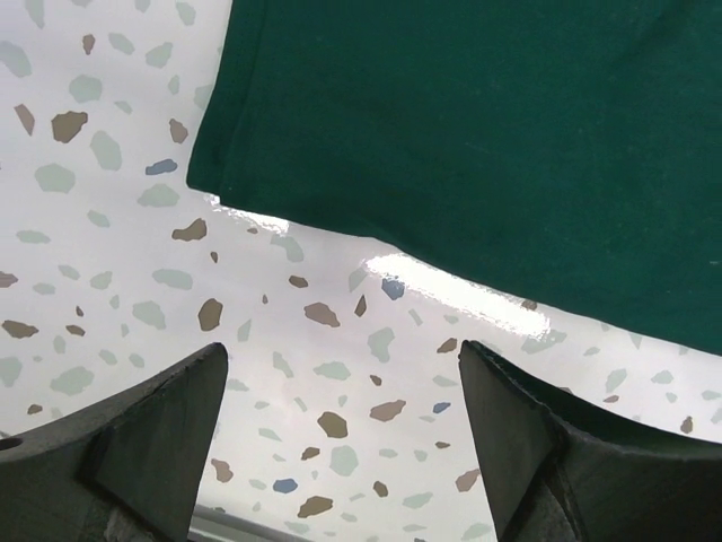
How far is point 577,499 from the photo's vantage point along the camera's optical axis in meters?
0.070

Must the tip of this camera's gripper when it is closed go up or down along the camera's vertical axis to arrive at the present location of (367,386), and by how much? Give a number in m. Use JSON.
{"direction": "down", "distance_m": 0.041}

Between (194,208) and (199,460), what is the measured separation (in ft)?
0.453

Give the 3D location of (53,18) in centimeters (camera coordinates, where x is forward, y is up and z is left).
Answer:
(19.3, 11.3, 14.0)

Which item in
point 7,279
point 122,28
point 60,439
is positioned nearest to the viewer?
point 60,439

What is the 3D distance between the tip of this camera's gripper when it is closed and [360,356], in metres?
0.104

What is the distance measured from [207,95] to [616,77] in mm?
188

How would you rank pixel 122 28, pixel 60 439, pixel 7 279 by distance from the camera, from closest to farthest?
pixel 60 439 → pixel 122 28 → pixel 7 279

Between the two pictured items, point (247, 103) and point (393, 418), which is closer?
point (247, 103)

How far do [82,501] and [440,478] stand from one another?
0.809 feet

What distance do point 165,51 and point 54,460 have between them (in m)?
0.191

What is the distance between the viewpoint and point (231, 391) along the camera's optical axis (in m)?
0.258

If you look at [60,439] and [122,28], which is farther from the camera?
[122,28]

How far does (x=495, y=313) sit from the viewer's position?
0.788 ft

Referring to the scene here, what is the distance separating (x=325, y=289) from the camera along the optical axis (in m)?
0.236

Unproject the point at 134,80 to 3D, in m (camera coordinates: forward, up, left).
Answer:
(0.201, 0.090, 0.108)

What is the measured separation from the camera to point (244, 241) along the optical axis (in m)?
0.227

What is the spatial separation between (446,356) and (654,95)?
16.3cm

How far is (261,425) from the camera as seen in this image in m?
0.266

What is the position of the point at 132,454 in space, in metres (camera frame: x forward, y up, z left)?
(0.085, -0.035, 0.046)

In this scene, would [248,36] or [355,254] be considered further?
[355,254]

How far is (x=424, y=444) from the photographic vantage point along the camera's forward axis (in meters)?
0.270

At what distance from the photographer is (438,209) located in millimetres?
219

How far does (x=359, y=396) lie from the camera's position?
0.259m

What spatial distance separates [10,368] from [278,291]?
16.8 cm

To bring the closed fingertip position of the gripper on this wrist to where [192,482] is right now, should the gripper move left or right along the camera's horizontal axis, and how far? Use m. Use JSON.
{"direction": "left", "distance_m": 0.039}

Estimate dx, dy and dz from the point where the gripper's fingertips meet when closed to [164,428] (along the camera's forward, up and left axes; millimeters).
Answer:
(-49, -11, 38)
